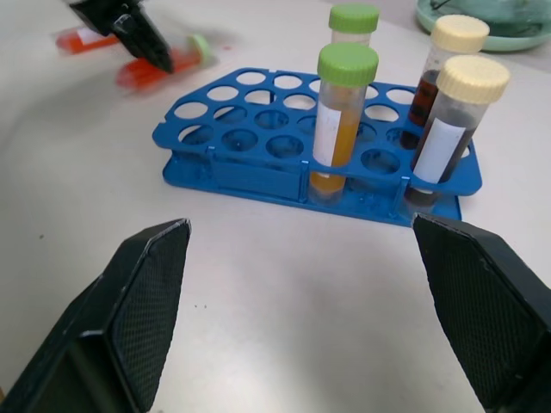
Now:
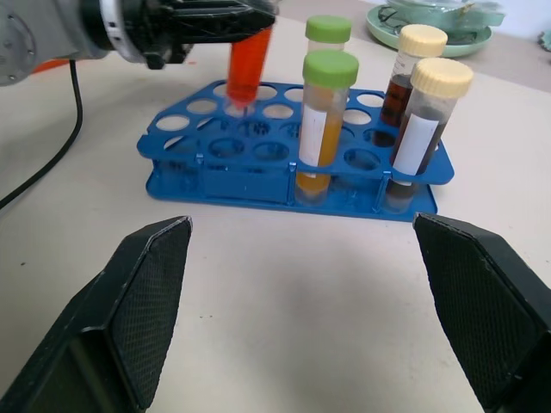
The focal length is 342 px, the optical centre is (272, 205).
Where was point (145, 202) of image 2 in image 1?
[161, 189]
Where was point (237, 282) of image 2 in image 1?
[237, 278]
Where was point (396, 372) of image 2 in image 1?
[387, 390]
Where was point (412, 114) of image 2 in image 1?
[436, 119]
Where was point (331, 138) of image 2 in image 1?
[346, 137]
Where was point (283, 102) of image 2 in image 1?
[306, 93]
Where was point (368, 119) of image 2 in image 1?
[396, 116]
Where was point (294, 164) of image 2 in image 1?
[306, 163]
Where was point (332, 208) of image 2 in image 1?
[346, 210]
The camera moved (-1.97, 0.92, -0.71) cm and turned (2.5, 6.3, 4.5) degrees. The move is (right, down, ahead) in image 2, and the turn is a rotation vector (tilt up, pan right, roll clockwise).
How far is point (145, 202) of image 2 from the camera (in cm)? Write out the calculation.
Match in image 1: (161, 189)
Lens distortion: small
With the camera's turn undone = (161, 189) rotated by (-2.5, -6.3, -4.5) degrees = (117, 214)
Shift in x = 117 - 145 = -28 px
Pixels from centre = 117 - 272 = -155 px
Depth = (focal length · move right - pixels from centre · move ahead) / shift = (342 · (-1.97) - (-155) · (-0.71)) / (-28) = (-673.74 - 110.05) / (-28) = -783.79 / (-28) = 28.0 cm
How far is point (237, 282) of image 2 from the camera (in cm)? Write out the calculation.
Match in image 1: (237, 278)
Lens distortion: small
With the camera's turn undone = (237, 278) rotated by (-2.5, -6.3, -4.5) degrees = (205, 299)
Shift in x = 205 - 237 = -32 px
Pixels from centre = 205 - 272 = -67 px
Depth = (focal length · move right - pixels from centre · move ahead) / shift = (342 · (-1.97) - (-67) · (-0.71)) / (-32) = (-673.74 - 47.57) / (-32) = -721.31 / (-32) = 22.5 cm
